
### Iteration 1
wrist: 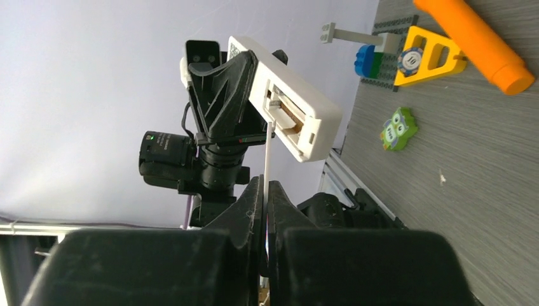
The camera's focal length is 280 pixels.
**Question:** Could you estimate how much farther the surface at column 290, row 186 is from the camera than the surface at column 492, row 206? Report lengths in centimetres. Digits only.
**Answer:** 50.7

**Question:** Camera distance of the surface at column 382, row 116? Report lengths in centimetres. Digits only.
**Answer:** 53.1


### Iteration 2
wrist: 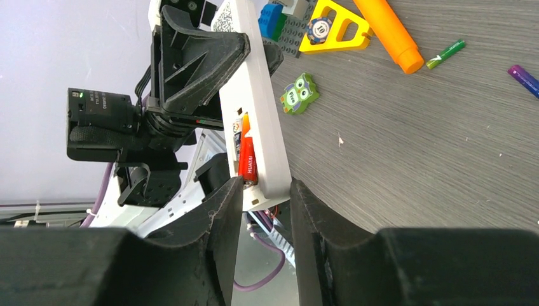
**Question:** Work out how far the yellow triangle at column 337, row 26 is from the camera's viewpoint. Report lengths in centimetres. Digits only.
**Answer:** 43.3


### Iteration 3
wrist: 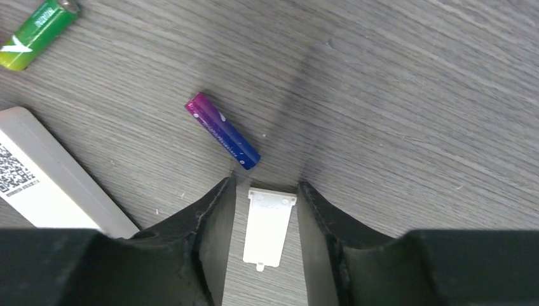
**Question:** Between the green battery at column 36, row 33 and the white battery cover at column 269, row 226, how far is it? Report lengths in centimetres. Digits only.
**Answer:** 14.4


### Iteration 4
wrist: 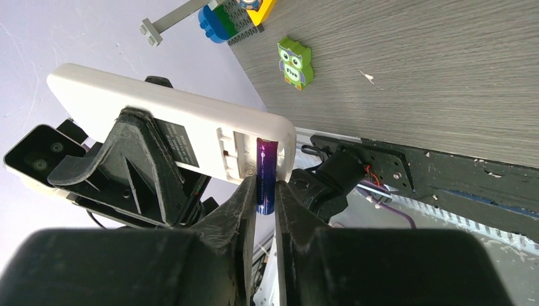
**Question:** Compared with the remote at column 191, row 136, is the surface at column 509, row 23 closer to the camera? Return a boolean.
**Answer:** False

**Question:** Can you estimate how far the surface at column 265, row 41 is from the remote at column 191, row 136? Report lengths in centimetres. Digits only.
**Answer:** 34.8

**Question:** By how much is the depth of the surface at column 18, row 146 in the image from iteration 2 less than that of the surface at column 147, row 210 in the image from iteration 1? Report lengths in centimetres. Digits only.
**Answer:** 24.6

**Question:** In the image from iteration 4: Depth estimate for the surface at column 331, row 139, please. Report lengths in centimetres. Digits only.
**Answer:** 47.2


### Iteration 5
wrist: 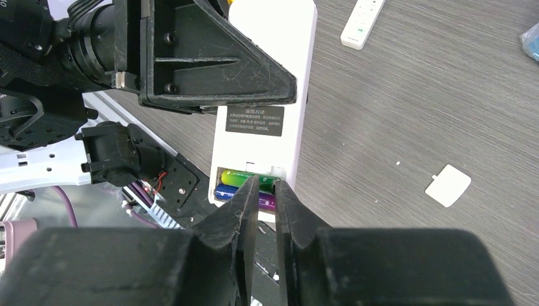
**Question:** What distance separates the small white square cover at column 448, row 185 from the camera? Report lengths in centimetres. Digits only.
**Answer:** 36.3

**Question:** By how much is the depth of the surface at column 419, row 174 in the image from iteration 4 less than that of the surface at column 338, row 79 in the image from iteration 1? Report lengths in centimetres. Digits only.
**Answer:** 35.0

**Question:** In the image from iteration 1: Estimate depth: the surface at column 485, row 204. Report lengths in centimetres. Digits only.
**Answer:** 31.0


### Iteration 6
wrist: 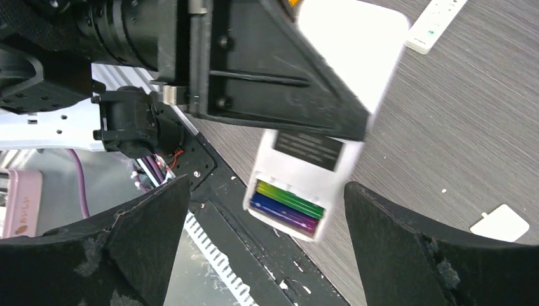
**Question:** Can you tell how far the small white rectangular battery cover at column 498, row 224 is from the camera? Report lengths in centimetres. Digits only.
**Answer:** 31.9

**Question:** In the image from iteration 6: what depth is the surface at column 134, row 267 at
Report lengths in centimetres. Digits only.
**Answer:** 9.0

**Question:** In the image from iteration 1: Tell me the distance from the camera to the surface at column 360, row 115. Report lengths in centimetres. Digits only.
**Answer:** 61.9

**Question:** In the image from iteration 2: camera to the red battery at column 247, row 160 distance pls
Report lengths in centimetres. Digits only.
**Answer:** 15.6

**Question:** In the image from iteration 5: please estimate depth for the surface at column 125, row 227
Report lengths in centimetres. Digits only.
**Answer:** 53.8

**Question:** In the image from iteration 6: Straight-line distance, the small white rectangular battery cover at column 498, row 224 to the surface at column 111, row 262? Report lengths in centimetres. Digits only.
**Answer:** 39.8

